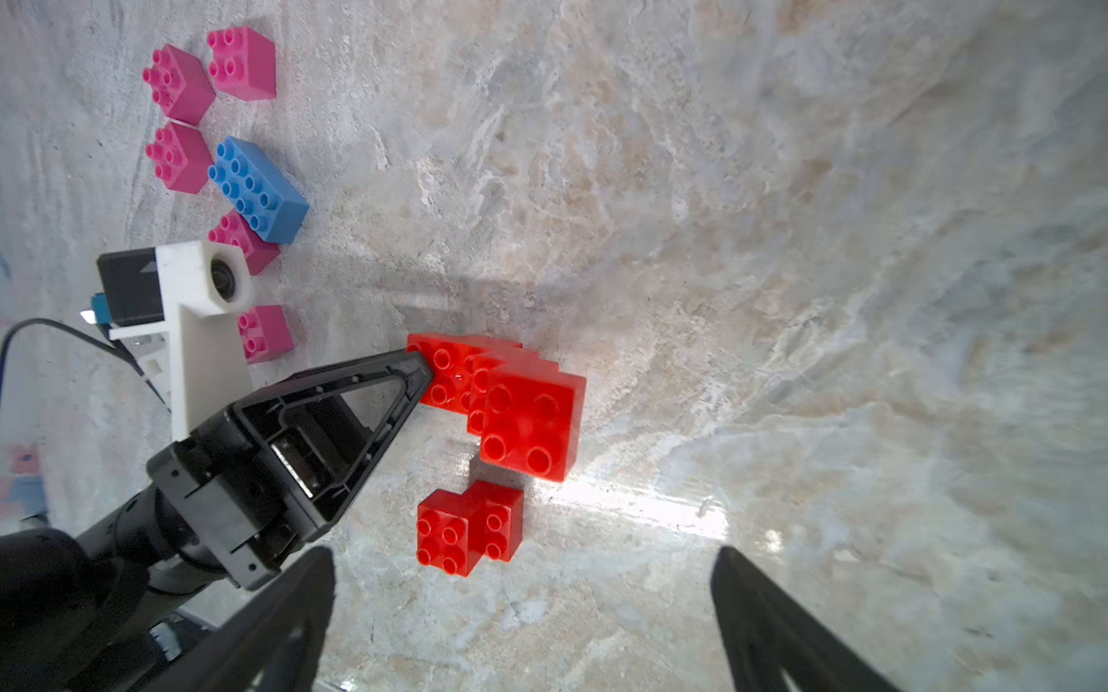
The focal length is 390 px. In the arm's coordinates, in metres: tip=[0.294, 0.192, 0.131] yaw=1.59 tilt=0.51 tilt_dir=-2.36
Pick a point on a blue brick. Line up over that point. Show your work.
Blue brick: pixel (248, 179)
Spot straight below the gripper: (614, 426)
Offset right in the image ≈ -0.228 m
Offset up in the image ≈ 0.132 m
Image right, in the arm's axes = (cos(yaw), sin(yaw)) = (cos(1.59), sin(1.59)) = (-0.019, 1.000)
Image up, in the arm's axes = (-sin(yaw), cos(yaw)) = (-1.000, -0.019)
Move = offset right · image right + offset up · image up = -0.228 · (-0.019, 1.000) + 0.132 · (-1.000, -0.019) = (-0.128, -0.231) m
Target = tip + move = (0.294, 0.192) + (-0.128, -0.231) = (0.166, -0.039) m
Length of the move = √((-0.128)² + (-0.231)²) = 0.264 m
Lined up before moving (within 0.02 m)? 0.264 ≥ 0.02, so no
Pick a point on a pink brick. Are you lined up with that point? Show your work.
Pink brick: pixel (244, 66)
Spot straight below the gripper: (614, 426)
Offset right in the image ≈ -0.228 m
Offset up in the image ≈ 0.196 m
Image right, in the arm's axes = (cos(yaw), sin(yaw)) = (cos(1.59), sin(1.59)) = (-0.019, 1.000)
Image up, in the arm's axes = (-sin(yaw), cos(yaw)) = (-1.000, -0.019)
Move = offset right · image right + offset up · image up = -0.228 · (-0.019, 1.000) + 0.196 · (-1.000, -0.019) = (-0.192, -0.232) m
Target = tip + move = (0.294, 0.192) + (-0.192, -0.232) = (0.102, -0.040) m
Length of the move = √((-0.192)² + (-0.232)²) = 0.301 m
Lined up (within 0.02 m)? 0.301 ≥ 0.02, so no
